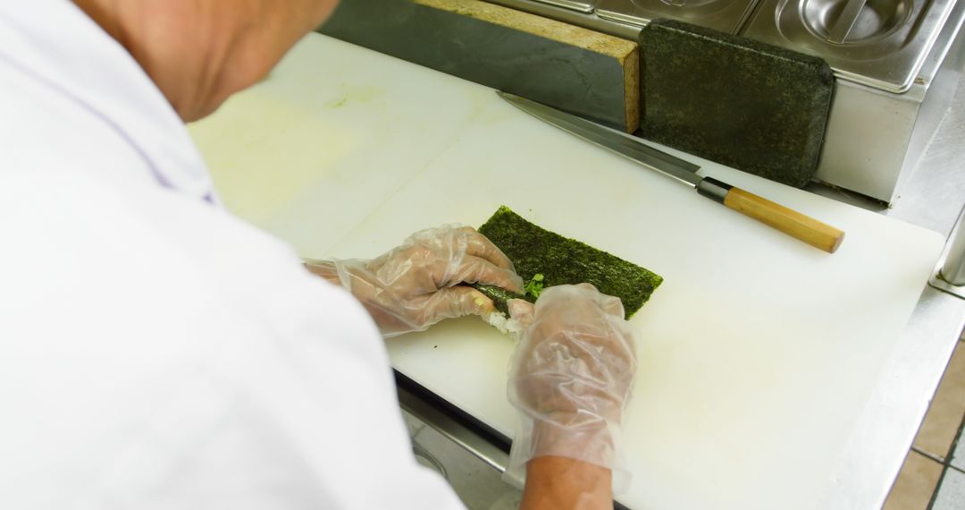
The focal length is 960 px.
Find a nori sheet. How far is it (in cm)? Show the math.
Position in the image: (564, 262)
Endpoints: (479, 231), (654, 289)
Apparent size = sqrt((654 - 479)^2 + (289 - 231)^2) = 184 px
Physical size: about 17.8 cm
Distance from the camera = focal length * physical size / apparent size = 960 * 17.8 / 184 = 92.9 cm
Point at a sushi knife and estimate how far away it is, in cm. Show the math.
Position in the image: (687, 174)
Endpoints: (496, 91), (841, 242)
Apparent size = sqrt((841 - 496)^2 + (242 - 91)^2) = 377 px
Physical size: about 37.2 cm
Distance from the camera = focal length * physical size / apparent size = 960 * 37.2 / 377 = 94.7 cm
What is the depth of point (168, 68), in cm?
52.8
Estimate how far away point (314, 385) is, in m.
0.494
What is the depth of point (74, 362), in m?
0.467
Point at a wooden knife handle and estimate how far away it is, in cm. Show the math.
Position in the image: (774, 216)
Endpoints: (699, 184), (840, 242)
Apparent size = sqrt((840 - 699)^2 + (242 - 184)^2) = 152 px
Physical size: about 14.3 cm
Distance from the camera = focal length * physical size / apparent size = 960 * 14.3 / 152 = 90.3 cm
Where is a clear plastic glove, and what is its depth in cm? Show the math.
Position in the image: (425, 278)
Endpoints: (312, 270), (513, 268)
Apparent size = sqrt((513 - 312)^2 + (270 - 268)^2) = 201 px
Physical size: about 18.6 cm
Distance from the camera = focal length * physical size / apparent size = 960 * 18.6 / 201 = 88.8 cm
